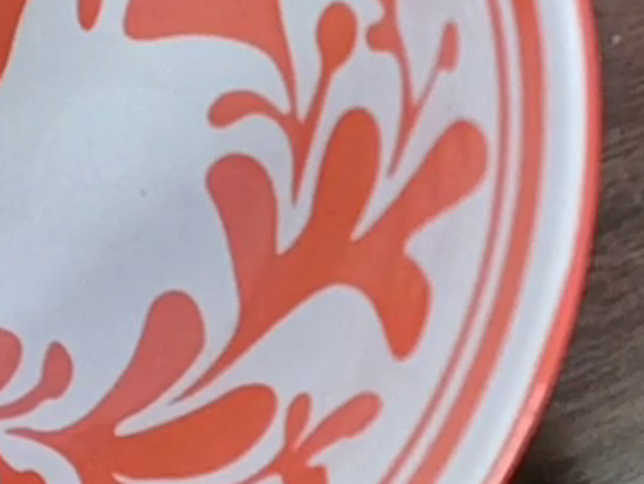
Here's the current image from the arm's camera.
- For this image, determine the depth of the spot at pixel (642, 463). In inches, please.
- 3.9 inches
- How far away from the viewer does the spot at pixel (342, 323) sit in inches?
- 2.9 inches
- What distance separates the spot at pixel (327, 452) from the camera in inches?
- 2.5 inches
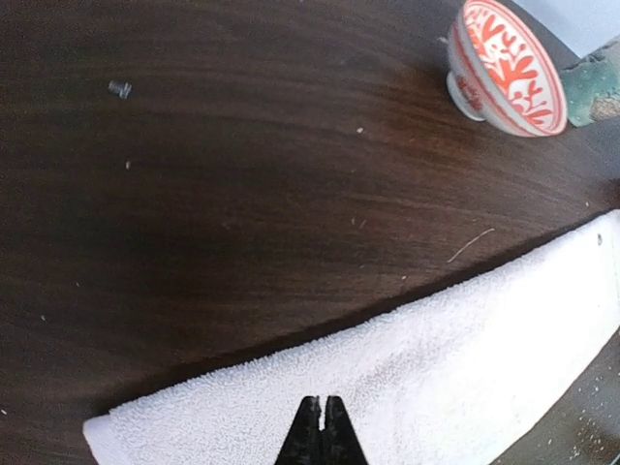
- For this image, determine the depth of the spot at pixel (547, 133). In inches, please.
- 6.7 inches
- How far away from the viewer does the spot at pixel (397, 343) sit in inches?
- 6.7 inches
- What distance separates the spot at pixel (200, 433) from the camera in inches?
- 5.1 inches
